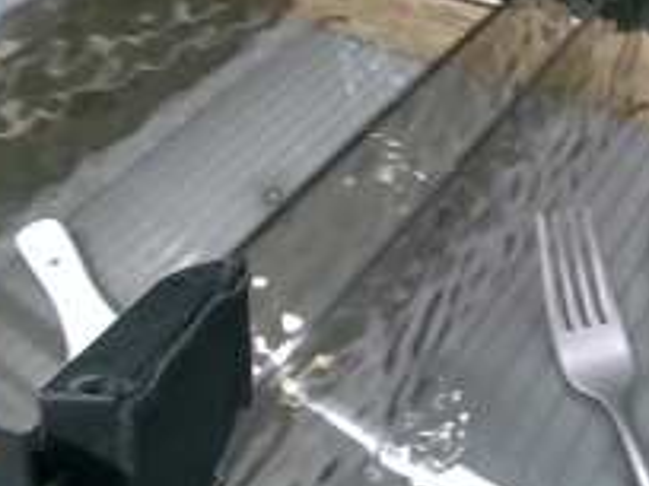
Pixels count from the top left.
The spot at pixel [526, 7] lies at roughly 24.3 centimetres from the camera.
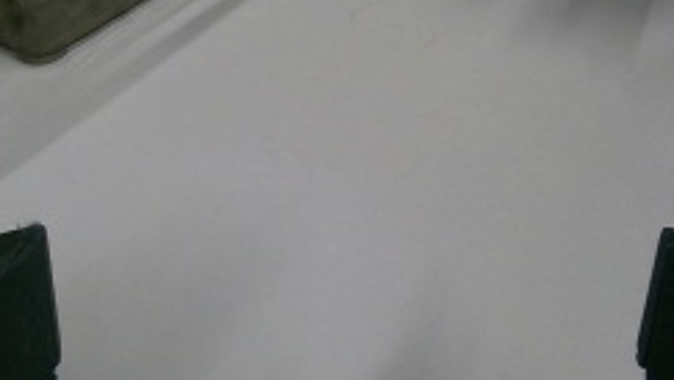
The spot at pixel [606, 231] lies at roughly 21.3 centimetres from the camera.
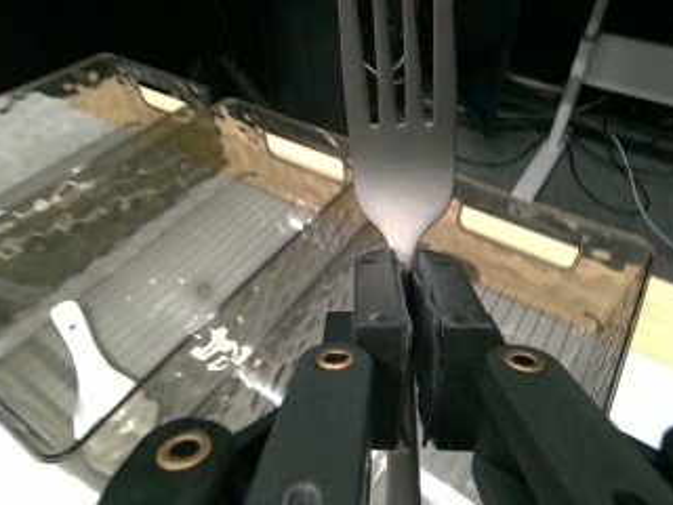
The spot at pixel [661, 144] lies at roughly 142.8 centimetres from the camera.
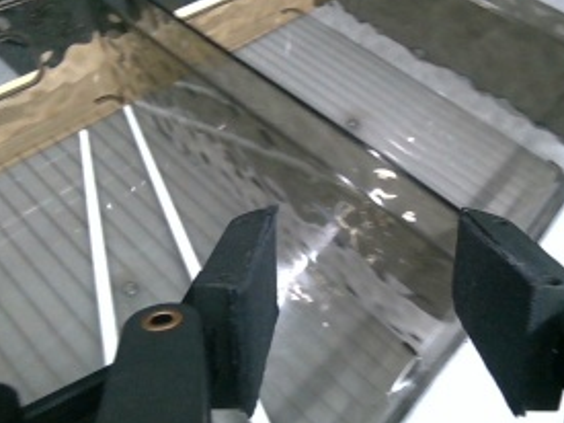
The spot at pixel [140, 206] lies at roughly 25.6 centimetres from the camera.
